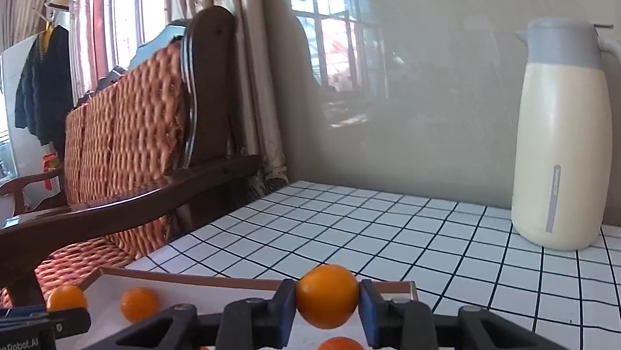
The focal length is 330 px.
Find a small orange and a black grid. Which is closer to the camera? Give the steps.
Small orange: at (329, 290), depth ≈ 13.1 cm
Black grid: at (533, 290), depth ≈ 27.2 cm
Depths: 13.1 < 27.2
Closer to the camera: small orange
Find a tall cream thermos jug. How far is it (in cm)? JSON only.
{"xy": [564, 128], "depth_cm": 28.0}
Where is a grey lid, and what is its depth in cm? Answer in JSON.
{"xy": [554, 40], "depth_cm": 25.7}
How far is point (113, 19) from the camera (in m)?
1.364
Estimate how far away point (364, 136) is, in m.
0.602
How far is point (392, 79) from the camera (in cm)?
52.8
